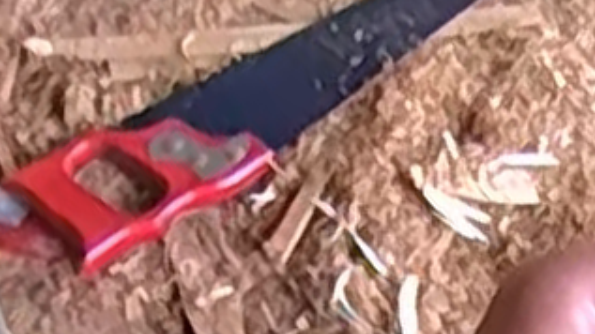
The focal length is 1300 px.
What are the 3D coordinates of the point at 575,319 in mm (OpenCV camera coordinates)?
(59, 33, 274)

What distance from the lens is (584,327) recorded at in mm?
274

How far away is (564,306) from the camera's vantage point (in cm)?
27.5

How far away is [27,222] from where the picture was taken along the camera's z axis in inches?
32.17

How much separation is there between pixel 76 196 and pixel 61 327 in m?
0.084

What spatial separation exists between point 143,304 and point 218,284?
0.046m

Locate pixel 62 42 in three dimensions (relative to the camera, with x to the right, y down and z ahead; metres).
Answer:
(-0.158, -0.084, 0.889)

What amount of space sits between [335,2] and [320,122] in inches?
4.42

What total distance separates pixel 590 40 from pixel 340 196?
0.212 meters

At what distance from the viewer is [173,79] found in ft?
2.854

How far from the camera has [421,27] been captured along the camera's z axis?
876mm

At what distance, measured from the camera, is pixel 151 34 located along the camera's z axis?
0.888 m

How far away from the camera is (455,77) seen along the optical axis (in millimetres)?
838

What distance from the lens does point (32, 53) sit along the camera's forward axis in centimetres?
88.8

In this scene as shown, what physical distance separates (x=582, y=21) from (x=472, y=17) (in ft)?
0.250

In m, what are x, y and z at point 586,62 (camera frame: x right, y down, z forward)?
(0.192, -0.069, 0.853)

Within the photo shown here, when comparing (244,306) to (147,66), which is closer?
(244,306)

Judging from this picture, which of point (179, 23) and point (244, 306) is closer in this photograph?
point (244, 306)

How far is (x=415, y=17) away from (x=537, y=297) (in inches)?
24.35

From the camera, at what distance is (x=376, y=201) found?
788 millimetres
